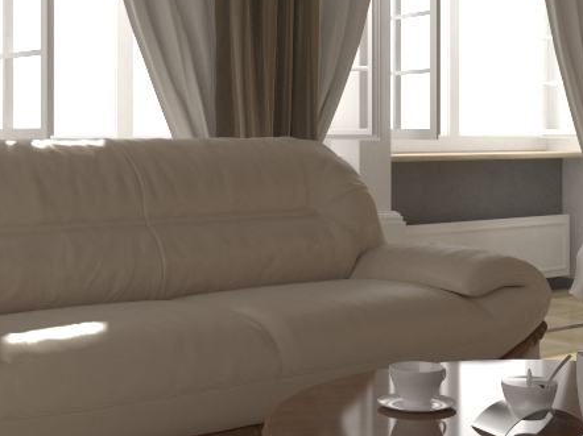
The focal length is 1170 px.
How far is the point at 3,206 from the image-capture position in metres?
3.05

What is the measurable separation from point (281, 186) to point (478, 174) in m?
2.96

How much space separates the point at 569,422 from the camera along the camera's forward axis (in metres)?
2.14

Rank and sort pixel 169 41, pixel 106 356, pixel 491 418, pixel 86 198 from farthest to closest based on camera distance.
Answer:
pixel 169 41, pixel 86 198, pixel 106 356, pixel 491 418

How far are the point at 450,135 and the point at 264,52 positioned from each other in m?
2.25

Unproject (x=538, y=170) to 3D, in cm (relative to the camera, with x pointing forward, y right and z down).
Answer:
(672, 142, -27)

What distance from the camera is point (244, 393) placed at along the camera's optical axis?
9.13ft

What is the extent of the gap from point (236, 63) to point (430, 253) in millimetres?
1184

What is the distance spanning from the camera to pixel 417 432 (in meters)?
2.06

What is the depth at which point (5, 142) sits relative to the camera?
127 inches

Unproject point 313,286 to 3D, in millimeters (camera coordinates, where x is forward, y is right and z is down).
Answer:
(3306, 61, 191)

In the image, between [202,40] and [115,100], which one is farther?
[115,100]

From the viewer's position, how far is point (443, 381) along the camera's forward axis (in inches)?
97.7

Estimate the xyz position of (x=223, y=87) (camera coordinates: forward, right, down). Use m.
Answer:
(4.33, -0.25, -0.49)

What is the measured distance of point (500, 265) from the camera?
11.2ft

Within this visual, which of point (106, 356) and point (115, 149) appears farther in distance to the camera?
point (115, 149)

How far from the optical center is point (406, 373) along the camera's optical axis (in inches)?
87.0

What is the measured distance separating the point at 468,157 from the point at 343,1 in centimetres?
154

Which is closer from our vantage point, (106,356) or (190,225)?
(106,356)

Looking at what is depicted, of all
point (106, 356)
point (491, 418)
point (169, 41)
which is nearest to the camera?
point (491, 418)

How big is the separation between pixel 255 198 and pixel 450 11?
10.3 ft

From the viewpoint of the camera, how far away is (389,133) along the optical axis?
5462 mm

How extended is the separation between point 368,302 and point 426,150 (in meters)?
3.26
